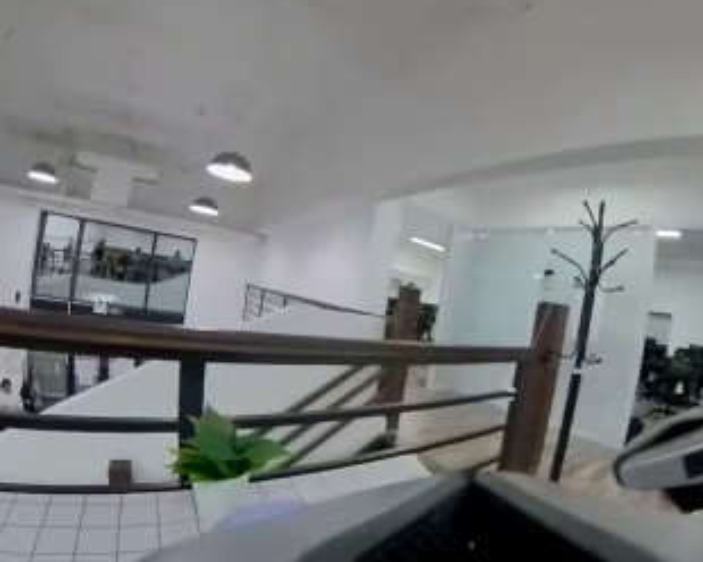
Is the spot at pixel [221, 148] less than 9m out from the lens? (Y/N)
Y
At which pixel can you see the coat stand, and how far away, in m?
[590, 304], 1.18m
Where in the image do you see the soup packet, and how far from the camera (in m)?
Soup packet not found
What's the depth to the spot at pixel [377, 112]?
Approx. 3.61m
